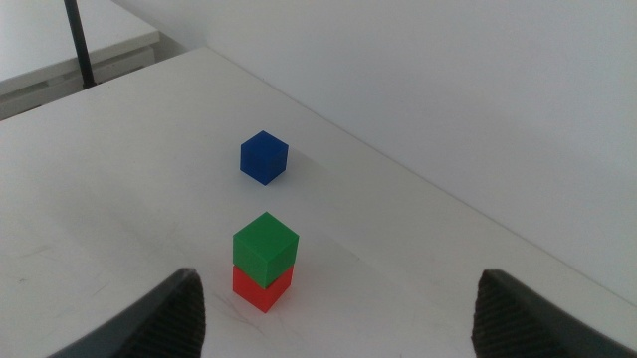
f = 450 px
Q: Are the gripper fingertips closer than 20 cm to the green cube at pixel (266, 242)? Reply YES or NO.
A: NO.
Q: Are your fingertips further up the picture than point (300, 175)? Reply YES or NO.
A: NO.
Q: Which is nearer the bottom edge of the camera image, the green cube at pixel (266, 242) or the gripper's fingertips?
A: The gripper's fingertips.
